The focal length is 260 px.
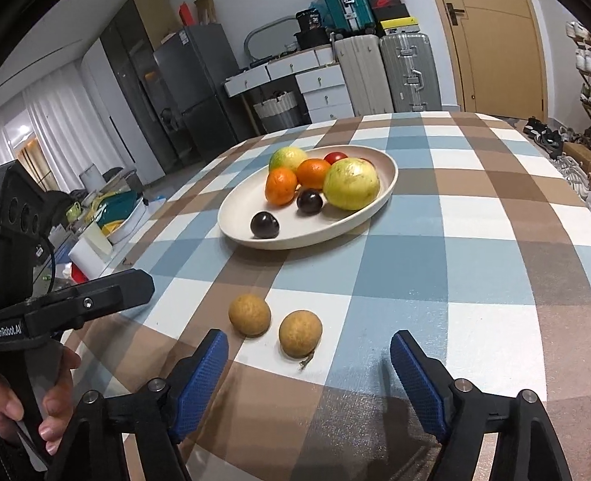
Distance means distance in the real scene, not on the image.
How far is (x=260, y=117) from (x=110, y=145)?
8.184 ft

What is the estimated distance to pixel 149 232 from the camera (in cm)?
40.5

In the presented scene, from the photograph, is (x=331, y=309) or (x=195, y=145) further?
(x=195, y=145)

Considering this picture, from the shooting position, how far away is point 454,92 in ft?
5.280

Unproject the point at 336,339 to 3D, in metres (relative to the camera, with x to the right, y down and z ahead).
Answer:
(0.025, 0.060, 0.144)

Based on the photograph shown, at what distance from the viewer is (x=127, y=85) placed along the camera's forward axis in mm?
2111

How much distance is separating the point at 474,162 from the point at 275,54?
226.9cm

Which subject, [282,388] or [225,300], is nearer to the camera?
[282,388]

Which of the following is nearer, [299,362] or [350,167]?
[299,362]

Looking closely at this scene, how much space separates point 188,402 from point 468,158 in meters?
0.364

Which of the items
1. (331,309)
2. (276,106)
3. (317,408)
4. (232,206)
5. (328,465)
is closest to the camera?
(328,465)

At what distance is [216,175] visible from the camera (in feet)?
1.649

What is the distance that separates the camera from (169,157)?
277.9 centimetres

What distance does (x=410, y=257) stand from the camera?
6.89 inches

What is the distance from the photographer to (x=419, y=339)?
125 mm

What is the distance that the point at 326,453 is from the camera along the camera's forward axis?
93 mm

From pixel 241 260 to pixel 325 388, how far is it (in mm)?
150

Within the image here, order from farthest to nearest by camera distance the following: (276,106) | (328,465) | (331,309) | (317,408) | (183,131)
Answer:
(183,131) → (276,106) → (331,309) → (317,408) → (328,465)

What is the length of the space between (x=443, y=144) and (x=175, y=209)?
1.519 ft

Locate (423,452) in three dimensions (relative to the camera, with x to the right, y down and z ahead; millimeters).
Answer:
(60, 98, 77)

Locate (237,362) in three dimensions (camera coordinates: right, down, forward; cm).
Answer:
(-4.0, 8.0, 15.4)

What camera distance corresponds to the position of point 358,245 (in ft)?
0.665

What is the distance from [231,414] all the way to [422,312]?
0.438ft
